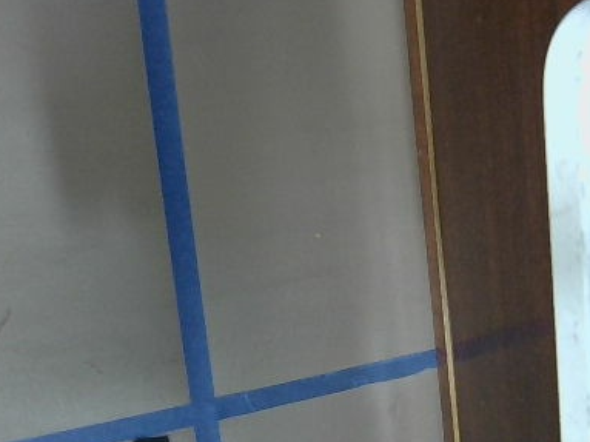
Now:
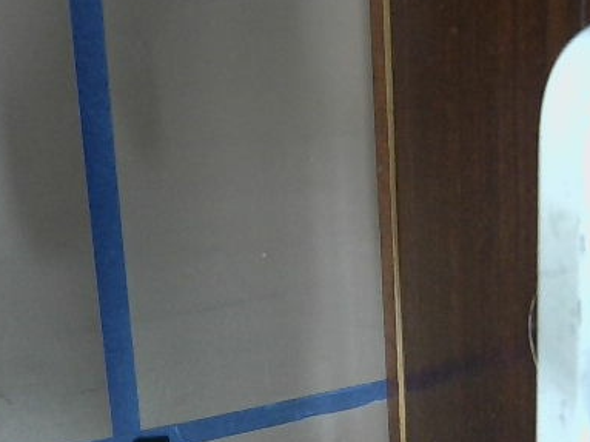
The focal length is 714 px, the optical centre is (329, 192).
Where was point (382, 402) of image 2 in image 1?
[433, 370]
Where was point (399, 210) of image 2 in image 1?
[440, 188]
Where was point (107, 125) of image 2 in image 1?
[175, 123]
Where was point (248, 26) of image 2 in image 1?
[295, 29]
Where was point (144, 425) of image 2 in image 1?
[217, 393]
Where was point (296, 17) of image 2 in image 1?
[338, 19]
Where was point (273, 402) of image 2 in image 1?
[332, 371]
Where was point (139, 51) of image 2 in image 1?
[200, 56]
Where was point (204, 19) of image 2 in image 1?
[256, 25]
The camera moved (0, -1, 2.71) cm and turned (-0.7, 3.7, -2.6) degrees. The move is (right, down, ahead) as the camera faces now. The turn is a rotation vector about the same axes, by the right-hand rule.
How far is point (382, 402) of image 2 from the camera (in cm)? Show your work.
Same point in image 1: (433, 370)
Lens distortion: small
Corrected for the turn = (433, 370) rotated by (0.7, -3.7, 2.6) degrees = (378, 363)
Shift in y = 363 − 402 = -39 px
Pixels from centre = 363 − 192 = 171 px
Depth = (focal length × move down − pixels from centre × move ahead) ÷ shift = (714 × (-1) − 171 × 2.71) ÷ (-39) = (-714 − 463.41) ÷ (-39) = -1177.41 ÷ (-39) = 30.2 cm
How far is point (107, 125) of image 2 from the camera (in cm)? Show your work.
Same point in image 1: (175, 123)
Lens distortion: small
Corrected for the turn = (175, 123) rotated by (0.7, -3.7, 2.6) degrees = (129, 105)
Shift in x = 129 − 107 = 22 px
Pixels from centre = 129 − 329 = -200 px
Depth = (focal length × move right − pixels from centre × move ahead) ÷ shift = (714 × 0 − (-200) × 2.71) ÷ 22 = (0 − (-542)) ÷ 22 = 542 ÷ 22 = 24.6 cm
